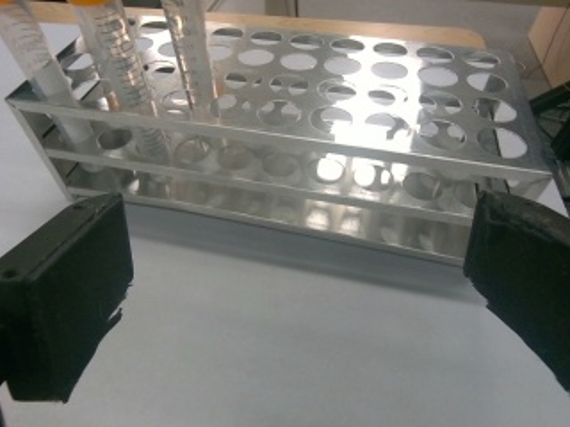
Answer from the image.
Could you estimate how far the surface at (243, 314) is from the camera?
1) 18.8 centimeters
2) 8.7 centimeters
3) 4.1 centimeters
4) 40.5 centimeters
1
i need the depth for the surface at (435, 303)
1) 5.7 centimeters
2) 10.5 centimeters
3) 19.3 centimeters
3
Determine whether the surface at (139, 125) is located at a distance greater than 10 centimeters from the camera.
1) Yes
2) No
1
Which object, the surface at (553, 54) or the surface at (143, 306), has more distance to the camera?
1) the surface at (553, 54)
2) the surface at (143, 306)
1
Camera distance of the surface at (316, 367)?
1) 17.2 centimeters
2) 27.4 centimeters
1
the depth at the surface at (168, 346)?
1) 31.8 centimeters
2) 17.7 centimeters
2
